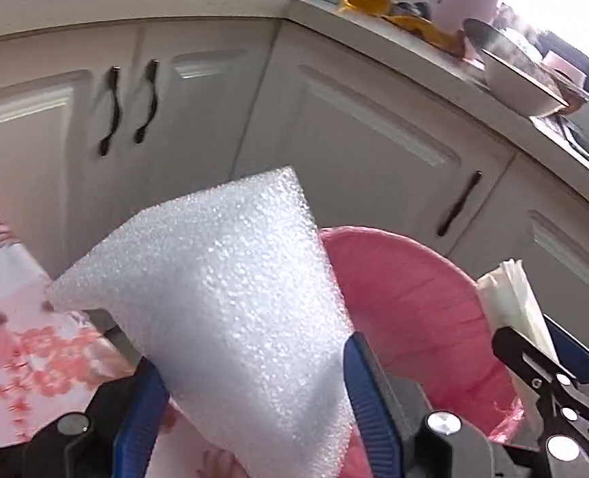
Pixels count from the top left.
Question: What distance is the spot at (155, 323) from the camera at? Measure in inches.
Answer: 3.8

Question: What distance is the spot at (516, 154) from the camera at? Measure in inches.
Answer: 21.8

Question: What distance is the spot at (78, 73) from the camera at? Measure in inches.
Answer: 16.1

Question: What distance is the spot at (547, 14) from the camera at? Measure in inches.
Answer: 35.7

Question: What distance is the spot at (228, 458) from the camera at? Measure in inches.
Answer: 10.3

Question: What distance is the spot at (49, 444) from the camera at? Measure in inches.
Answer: 2.5

